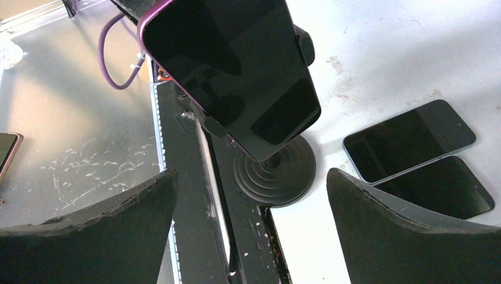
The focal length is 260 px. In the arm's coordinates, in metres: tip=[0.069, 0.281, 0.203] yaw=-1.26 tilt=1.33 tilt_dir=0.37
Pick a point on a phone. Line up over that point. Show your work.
Phone: pixel (221, 44)
Where the gripper would land: (285, 220)
Gap right in the picture ≈ -0.006 m
Gap up in the picture ≈ 0.054 m
Picture right, in the arm's axes = (cos(yaw), sin(yaw)) = (cos(-1.26), sin(-1.26)) = (0.306, -0.952)
Picture up, in the arm's axes = (-sin(yaw), cos(yaw)) = (0.952, 0.306)
Move = gap right × picture right + gap up × picture up = -0.006 × (0.306, -0.952) + 0.054 × (0.952, 0.306) = (0.050, 0.022) m
Goal = tip + move = (0.069, 0.281) + (0.050, 0.022) = (0.119, 0.303) m
Distance to move = √(0.050² + 0.022²) = 0.055 m
Already lined up (within 0.02 m)? 0.055 ≥ 0.02, so no
